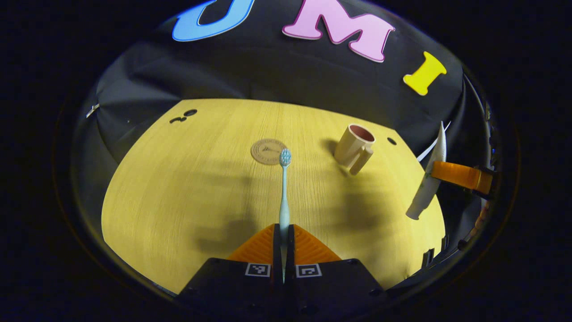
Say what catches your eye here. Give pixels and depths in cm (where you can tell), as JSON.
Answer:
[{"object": "cup", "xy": [355, 147], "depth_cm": 30.3}, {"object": "toothbrush", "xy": [284, 188]}, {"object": "round coaster", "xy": [268, 151], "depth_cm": 34.8}, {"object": "wooden desk", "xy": [187, 188], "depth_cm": 23.5}]

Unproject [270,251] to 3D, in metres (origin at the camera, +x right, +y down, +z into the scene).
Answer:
(-0.011, 0.074, 0.088)

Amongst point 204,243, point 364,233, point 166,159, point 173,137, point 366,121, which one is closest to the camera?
point 204,243

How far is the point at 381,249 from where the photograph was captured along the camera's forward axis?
199 mm

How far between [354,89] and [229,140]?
19.38 inches

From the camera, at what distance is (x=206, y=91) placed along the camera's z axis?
43.7 centimetres

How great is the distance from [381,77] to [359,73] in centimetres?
9.8

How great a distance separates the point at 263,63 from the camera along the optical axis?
0.36 meters

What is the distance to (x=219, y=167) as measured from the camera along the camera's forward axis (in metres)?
0.29

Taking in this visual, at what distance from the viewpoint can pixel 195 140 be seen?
32.9 cm

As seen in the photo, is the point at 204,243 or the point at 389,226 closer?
the point at 204,243

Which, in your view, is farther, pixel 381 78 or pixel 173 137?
pixel 381 78

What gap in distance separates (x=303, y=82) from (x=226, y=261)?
0.56 metres

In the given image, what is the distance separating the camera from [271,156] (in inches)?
13.31

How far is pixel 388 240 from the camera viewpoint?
0.21 m

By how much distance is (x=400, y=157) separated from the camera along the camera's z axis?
1.474 feet

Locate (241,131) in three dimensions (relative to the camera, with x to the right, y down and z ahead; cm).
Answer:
(-12.5, -10.6, 38.8)

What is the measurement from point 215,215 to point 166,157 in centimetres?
22.2
